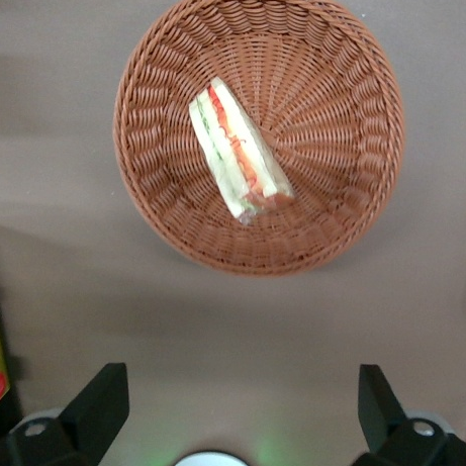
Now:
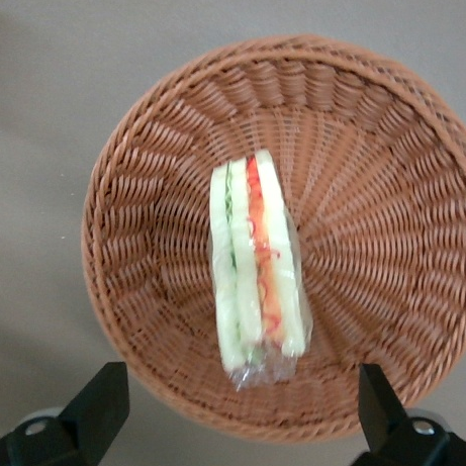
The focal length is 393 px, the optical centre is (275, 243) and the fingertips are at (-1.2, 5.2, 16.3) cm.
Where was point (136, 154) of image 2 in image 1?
[135, 114]
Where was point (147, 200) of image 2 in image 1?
[155, 144]
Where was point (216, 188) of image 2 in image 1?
[194, 115]
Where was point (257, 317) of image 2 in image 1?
[242, 180]
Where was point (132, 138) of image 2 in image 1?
[128, 104]
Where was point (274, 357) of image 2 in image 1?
[260, 200]
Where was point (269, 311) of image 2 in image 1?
[249, 175]
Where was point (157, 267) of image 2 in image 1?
[180, 188]
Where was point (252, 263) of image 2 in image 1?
[230, 152]
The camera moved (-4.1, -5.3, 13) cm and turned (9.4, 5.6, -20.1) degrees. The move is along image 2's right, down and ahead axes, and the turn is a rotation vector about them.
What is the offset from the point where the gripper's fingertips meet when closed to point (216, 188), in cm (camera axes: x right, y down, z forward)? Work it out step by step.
Match in image 1: (194, 115)
Lens distortion: small
With the camera's turn undone = (194, 115) rotated by (-9.4, -5.6, 20.1) degrees = (195, 155)
Disparity in y = 155 − 188 = -33 px
Pixels from centre = 155 − 243 = -88 px
Depth = (focal length × move down − pixels from centre × move ahead) / disparity = (393 × (-5.3) − (-88) × 13) / (-33) = (-2082.9 − (-1144)) / (-33) = -938.9 / (-33) = 28.5 cm
Right of the camera = (x − centre x) × depth / focal length = (216 − 275) × 28.5 / 393 = -4.3 cm
Down from the camera = (y − centre y) × depth / focal length = (188 − 243) × 28.5 / 393 = -4.0 cm
Offset = (right, down, depth) − fingertips = (-4.3, -4.0, 28.5) − (-1.2, 5.2, 16.3) = (-3.1, -9.2, 12.2) cm
Between the fingers? no
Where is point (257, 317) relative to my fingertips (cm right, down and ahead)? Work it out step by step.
Match in image 1: (242, 180)
Lens distortion: small
With the camera's turn undone = (242, 180) rotated by (-9.4, -5.6, 20.1) degrees = (217, 229)
Disparity in y = 229 − 317 = -88 px
Pixels from centre = 229 − 243 = -14 px
Depth = (focal length × move down − pixels from centre × move ahead) / disparity = (393 × (-5.3) − (-14) × 13) / (-88) = (-2082.9 − (-182)) / (-88) = -1900.9 / (-88) = 21.6 cm
Right of the camera = (x − centre x) × depth / focal length = (257 − 275) × 21.6 / 393 = -1.0 cm
Down from the camera = (y − centre y) × depth / focal length = (317 − 243) × 21.6 / 393 = 4.1 cm
Offset = (right, down, depth) − fingertips = (-1.0, 4.1, 21.6) − (-1.2, 5.2, 16.3) = (0.2, -1.1, 5.3) cm
Between the fingers? no
